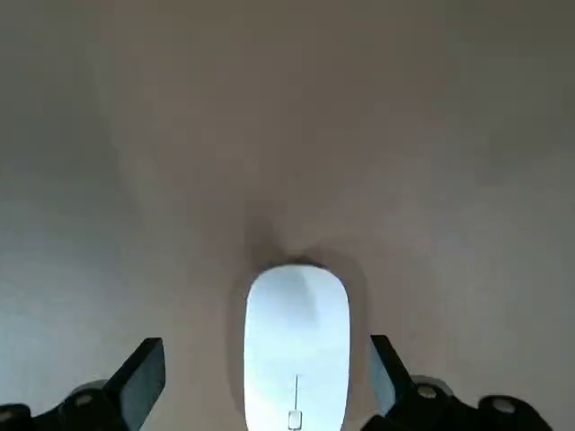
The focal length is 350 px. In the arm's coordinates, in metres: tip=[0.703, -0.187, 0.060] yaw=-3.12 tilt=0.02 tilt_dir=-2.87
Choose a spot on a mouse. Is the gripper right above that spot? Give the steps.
Mouse: pixel (296, 336)
Going straight down, the gripper lands at: (271, 311)
Gap right in the picture: about 0.014 m
Gap up in the picture: about -0.013 m
Picture right, in the arm's axes = (cos(yaw), sin(yaw)) = (cos(-3.12), sin(-3.12)) = (-1.000, -0.022)
Picture up, in the arm's axes = (-sin(yaw), cos(yaw)) = (0.022, -1.000)
Move = gap right * picture right + gap up * picture up = 0.014 * (-1.000, -0.022) + (-0.013) * (0.022, -1.000) = (-0.014, 0.013) m
Target = tip + move = (0.703, -0.187) + (-0.014, 0.013) = (0.689, -0.174) m
Length of the move = sqrt((-0.014)^2 + 0.013^2) = 0.019 m
Lined up (within 0.02 m)? 0.019 < 0.02, so yes
